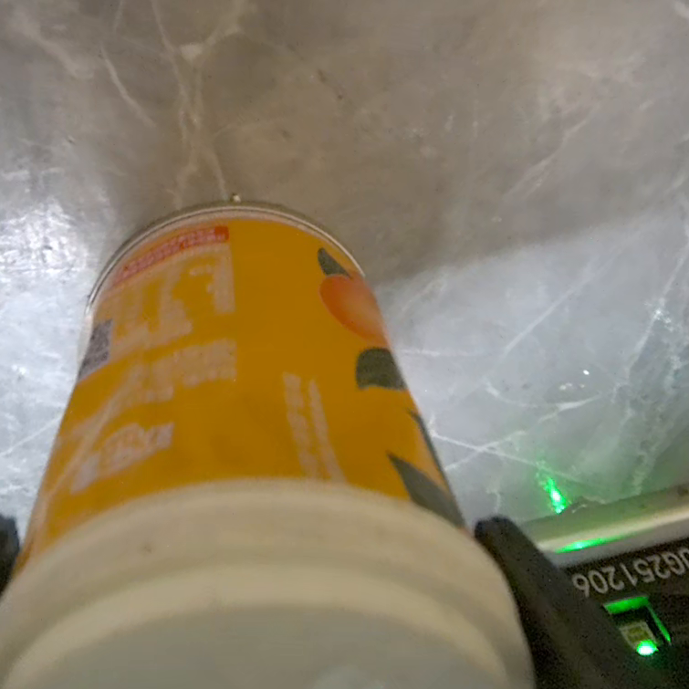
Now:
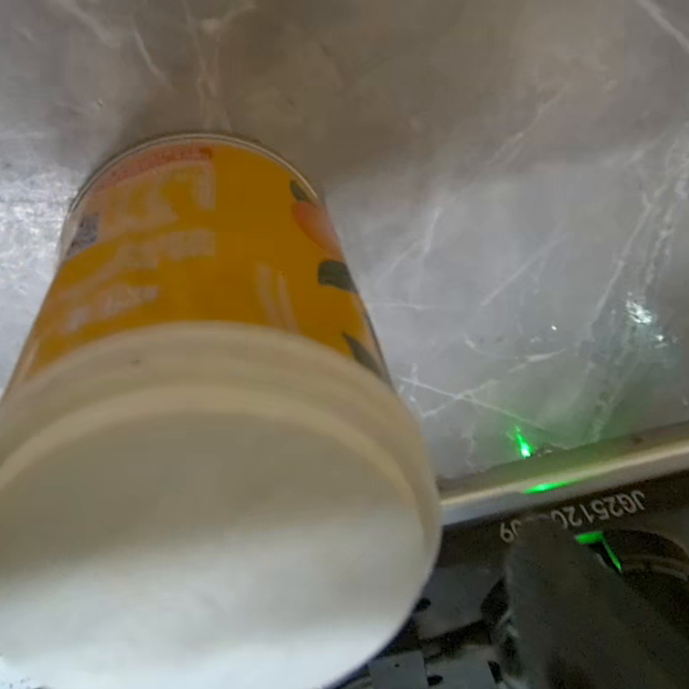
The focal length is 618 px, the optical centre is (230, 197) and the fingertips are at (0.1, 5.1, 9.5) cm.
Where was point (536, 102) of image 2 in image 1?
[562, 126]
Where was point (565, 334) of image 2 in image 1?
[600, 379]
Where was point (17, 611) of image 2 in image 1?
out of view
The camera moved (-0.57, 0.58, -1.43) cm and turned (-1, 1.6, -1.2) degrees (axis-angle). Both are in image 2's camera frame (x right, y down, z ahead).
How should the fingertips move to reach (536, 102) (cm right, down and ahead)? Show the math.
Match in image 1: (562, 126)
Lens distortion: small, but non-square pixels can throw off triangulation
Estimated depth ≈ 14.1 cm
Right of the camera ≈ 7.0 cm
Down from the camera ≈ -2.0 cm
Offset = (right, down, depth) - fingertips = (7.0, -2.0, 14.1) - (0.1, 5.1, 9.5) = (6.9, -7.1, 4.6) cm
Is that point where the fingertips would close? no
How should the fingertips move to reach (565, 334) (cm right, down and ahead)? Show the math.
Match in image 1: (600, 379)
Lens distortion: small
Without the rotation = (600, 379) rotated by (1, -1.6, 1.2) degrees = (571, 372)
Shift in y = 372 - 334 = 38 px
Pixels from centre = 372 - 197 = 175 px
Depth = (focal length × move down - pixels from centre × move ahead) / shift = (618 × 0.58 - 175 × (-1.43)) / 38 = (358.44 - (-250.25)) / 38 = 608.69 / 38 = 16.0 cm
Right of the camera ≈ 8.7 cm
Down from the camera ≈ 3.3 cm
Offset = (right, down, depth) - fingertips = (8.7, 3.3, 16.0) - (0.1, 5.1, 9.5) = (8.6, -1.8, 6.5) cm
Is that point where the fingertips would close? no
